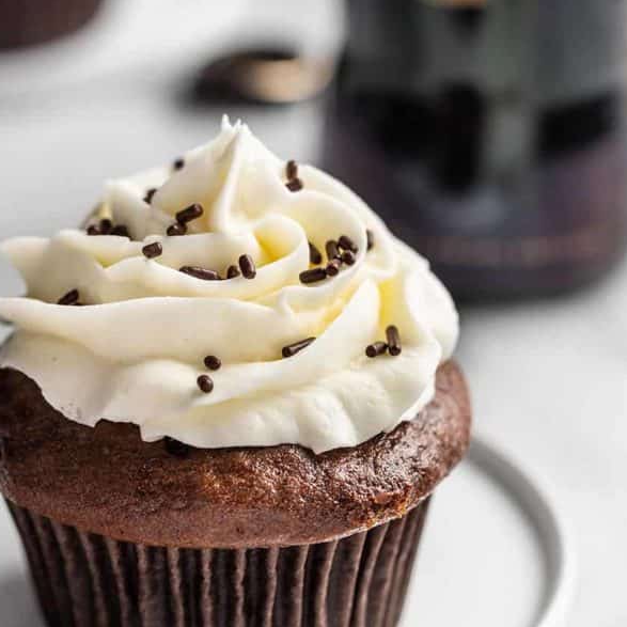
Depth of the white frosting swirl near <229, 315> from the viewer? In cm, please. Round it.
39cm
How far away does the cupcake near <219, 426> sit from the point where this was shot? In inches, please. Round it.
15in
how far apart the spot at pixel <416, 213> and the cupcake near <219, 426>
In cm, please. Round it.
16cm
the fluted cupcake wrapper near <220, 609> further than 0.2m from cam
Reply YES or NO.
YES
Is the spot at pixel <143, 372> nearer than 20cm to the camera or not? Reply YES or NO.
NO
